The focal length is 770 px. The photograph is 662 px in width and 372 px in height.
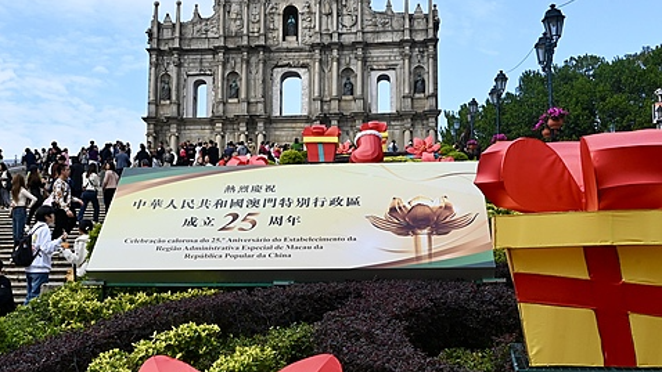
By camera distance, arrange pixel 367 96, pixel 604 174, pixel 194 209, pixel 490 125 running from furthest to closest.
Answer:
1. pixel 490 125
2. pixel 367 96
3. pixel 194 209
4. pixel 604 174

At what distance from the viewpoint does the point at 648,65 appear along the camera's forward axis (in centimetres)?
5702

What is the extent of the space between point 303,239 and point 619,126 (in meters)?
49.4

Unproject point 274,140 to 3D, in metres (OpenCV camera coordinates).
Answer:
(-3.10, -2.52, 42.27)

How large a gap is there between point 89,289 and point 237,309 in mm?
1650

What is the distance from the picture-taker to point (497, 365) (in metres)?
3.83

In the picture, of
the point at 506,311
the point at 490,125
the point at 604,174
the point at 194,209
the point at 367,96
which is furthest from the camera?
the point at 490,125

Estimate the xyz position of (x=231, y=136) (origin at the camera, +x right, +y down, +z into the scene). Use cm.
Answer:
(-546, -275, 4216)

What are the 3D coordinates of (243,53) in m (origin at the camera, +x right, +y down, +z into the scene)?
(-4.92, -7.43, 42.80)

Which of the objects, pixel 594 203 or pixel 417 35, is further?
pixel 417 35

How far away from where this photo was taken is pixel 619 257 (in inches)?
132

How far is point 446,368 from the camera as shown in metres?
3.39

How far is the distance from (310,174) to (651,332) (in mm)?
3886

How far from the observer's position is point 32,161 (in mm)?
23538

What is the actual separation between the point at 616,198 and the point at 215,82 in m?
40.7

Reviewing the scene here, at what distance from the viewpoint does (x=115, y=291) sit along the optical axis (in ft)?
20.7

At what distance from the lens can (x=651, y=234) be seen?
326 centimetres

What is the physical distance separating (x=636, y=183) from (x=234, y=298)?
2.96 meters

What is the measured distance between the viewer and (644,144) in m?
3.18

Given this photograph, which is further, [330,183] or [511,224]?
[330,183]

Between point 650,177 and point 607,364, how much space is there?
2.86 feet

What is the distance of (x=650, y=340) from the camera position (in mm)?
3413

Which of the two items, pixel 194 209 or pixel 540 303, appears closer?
pixel 540 303
